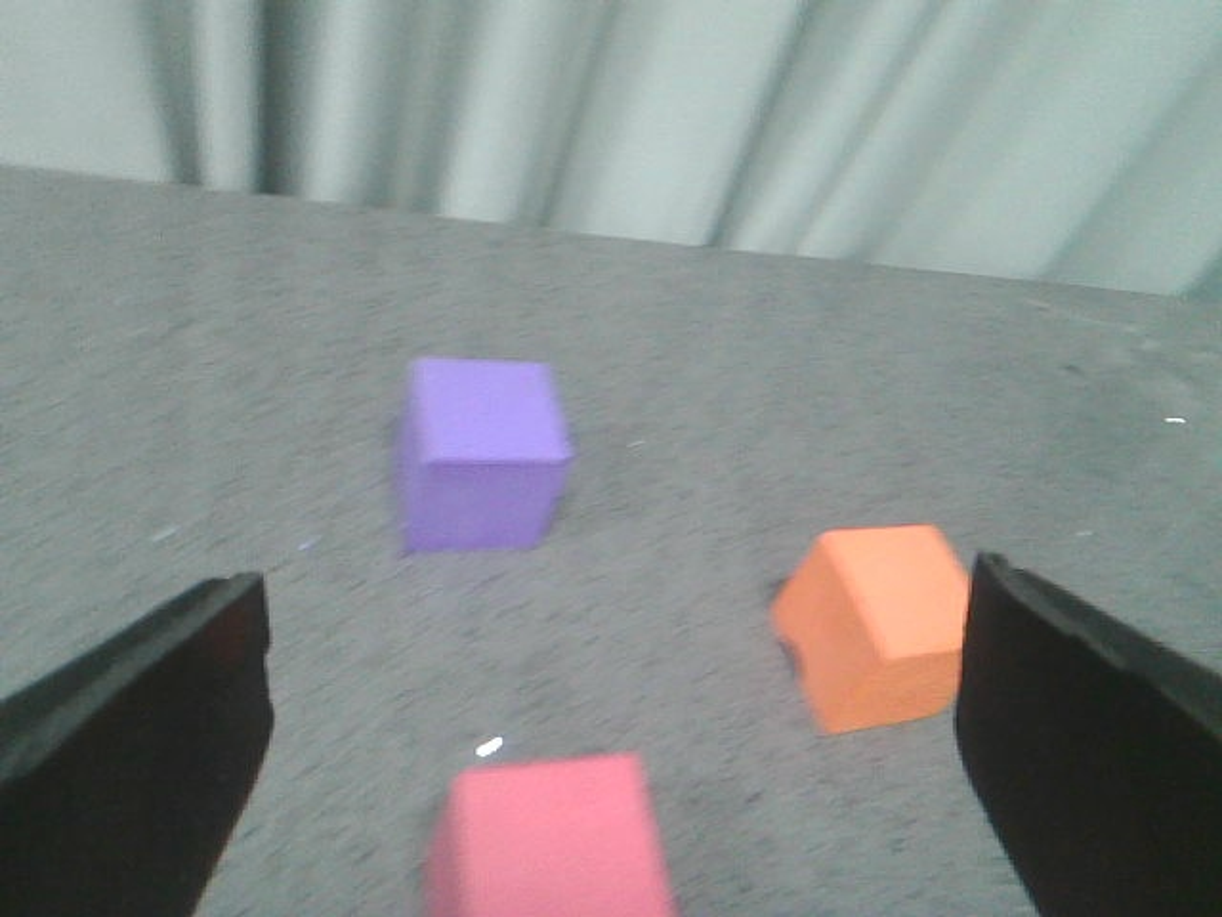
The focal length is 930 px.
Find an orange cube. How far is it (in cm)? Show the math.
Position in the image: (871, 612)
Edges: (858, 530), (890, 722)
Size in the image = sqrt((890 - 858)^2 + (722 - 530)^2) = 195 px
True size ≈ 8.3 cm
Distance = focal length * true size / size in the image = 930 * 8.3 / 195 = 39.6 cm
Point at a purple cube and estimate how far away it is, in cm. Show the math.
Position in the image: (485, 453)
Edges: (484, 362), (484, 547)
Size in the image = 547 - 362 = 185 px
True size ≈ 8.2 cm
Distance = focal length * true size / size in the image = 930 * 8.2 / 185 = 41.2 cm
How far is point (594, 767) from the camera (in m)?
0.296
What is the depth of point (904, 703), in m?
0.399
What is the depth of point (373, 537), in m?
0.408
